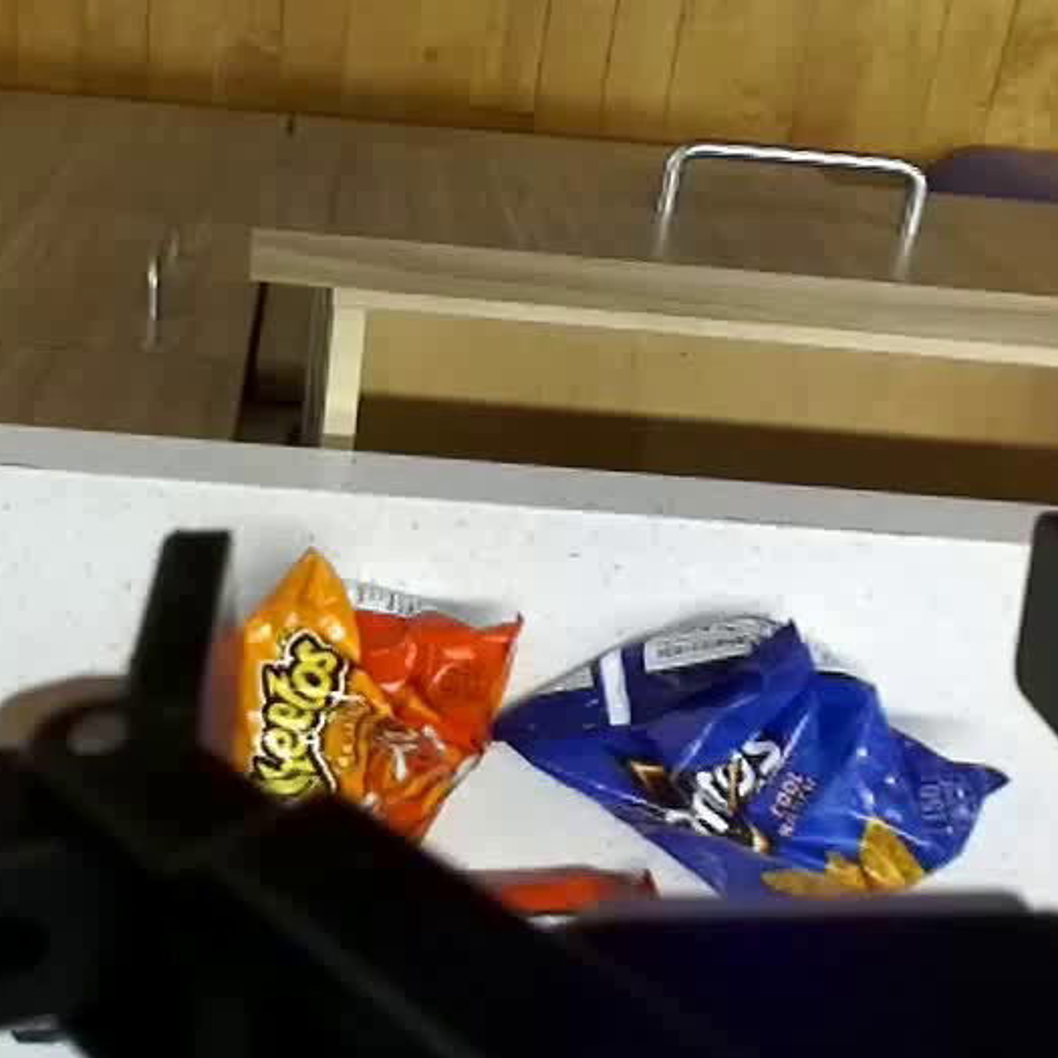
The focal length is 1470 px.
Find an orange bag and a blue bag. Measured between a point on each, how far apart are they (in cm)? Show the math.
Orange bag: at (371, 682), depth ≈ 49.3 cm
Blue bag: at (738, 752), depth ≈ 51.7 cm
Offset across the image ≈ 13.2 cm
Depth offset = 51.7 - 49.3 = 2.4 cm
Total distance = √(offset across the image² + depth offset²) = √(13.2² + 2.4²) = 13.4 cm
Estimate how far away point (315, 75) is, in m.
1.31
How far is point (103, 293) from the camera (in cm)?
78.5
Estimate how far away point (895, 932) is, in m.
0.09
